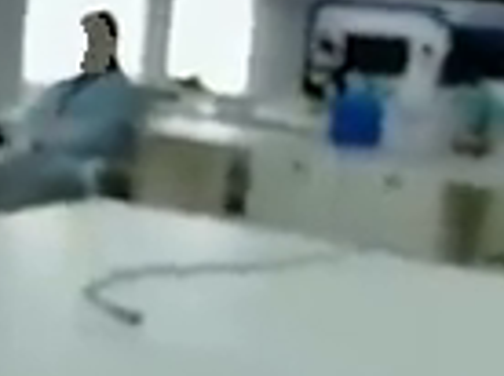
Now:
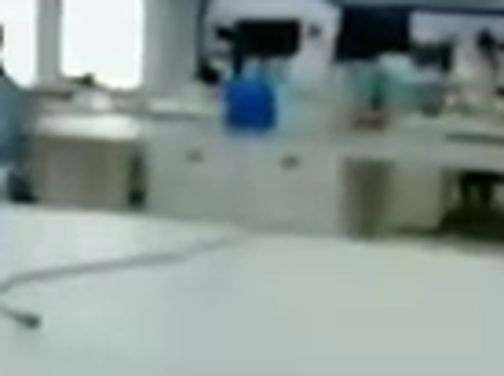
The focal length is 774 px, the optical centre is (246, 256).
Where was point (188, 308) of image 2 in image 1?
[286, 320]
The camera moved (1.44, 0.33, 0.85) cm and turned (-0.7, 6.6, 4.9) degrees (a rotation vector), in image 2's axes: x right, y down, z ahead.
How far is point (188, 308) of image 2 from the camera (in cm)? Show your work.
In image 1: (286, 320)
Lens distortion: small
With the camera's turn undone = (286, 320) rotated by (0.7, -6.6, -4.9) degrees = (202, 311)
Parallax in x = 202 − 188 = 14 px
Pixels from centre = 202 − 246 = -44 px
Depth = (focal length × move right − pixels from centre × move ahead) ÷ parallax = (774 × 1.44 − (-44) × 0.85) ÷ 14 = (1114.56 − (-37.4)) ÷ 14 = 1151.96 ÷ 14 = 82.3 cm
